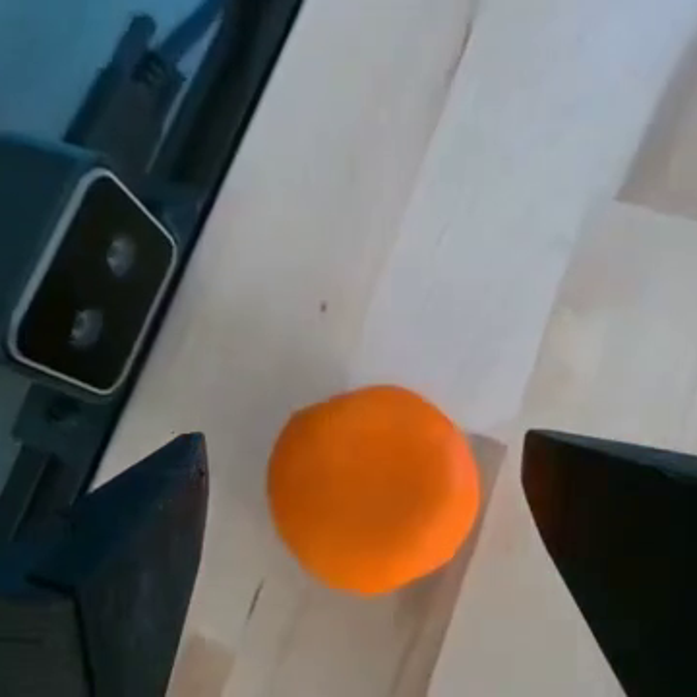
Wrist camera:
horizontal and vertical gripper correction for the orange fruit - Right: 0 centimeters, then down: 1 centimeter.
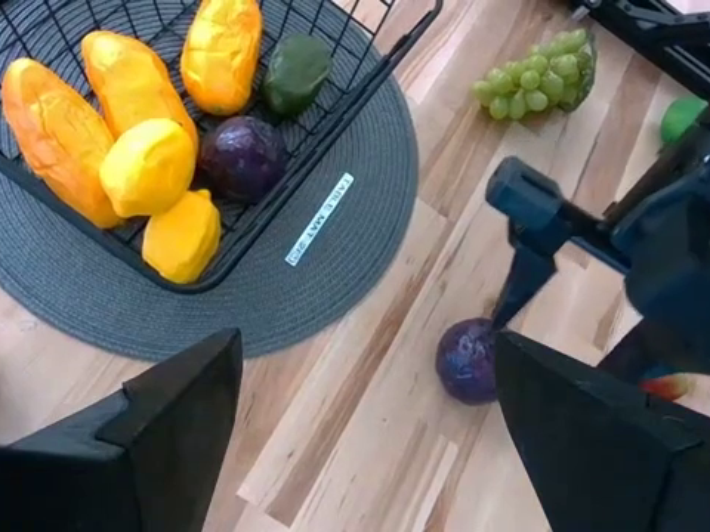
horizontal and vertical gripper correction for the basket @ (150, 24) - Left: 17 centimeters, then up: 11 centimeters.
